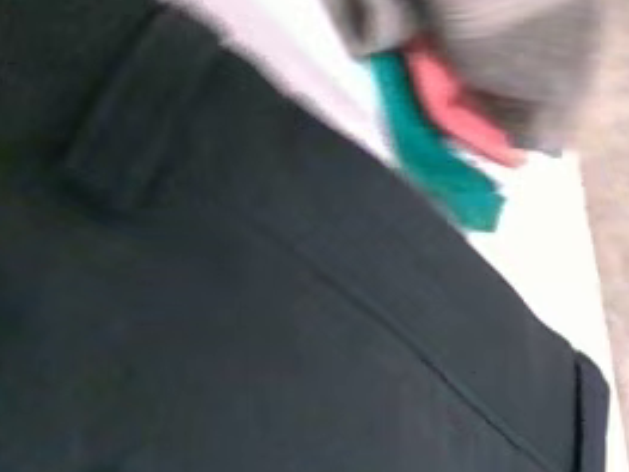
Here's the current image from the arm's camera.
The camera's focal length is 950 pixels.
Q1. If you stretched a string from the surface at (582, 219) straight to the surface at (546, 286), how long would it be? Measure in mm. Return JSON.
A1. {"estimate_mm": 182}

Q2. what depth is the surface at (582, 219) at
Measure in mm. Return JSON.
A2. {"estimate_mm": 770}

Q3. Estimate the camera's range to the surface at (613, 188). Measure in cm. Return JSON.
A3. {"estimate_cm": 77.9}

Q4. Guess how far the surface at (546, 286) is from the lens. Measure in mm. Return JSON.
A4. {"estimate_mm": 609}

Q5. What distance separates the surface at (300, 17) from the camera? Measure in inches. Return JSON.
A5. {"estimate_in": 15.7}

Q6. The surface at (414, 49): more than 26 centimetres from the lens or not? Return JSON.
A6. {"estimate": true}

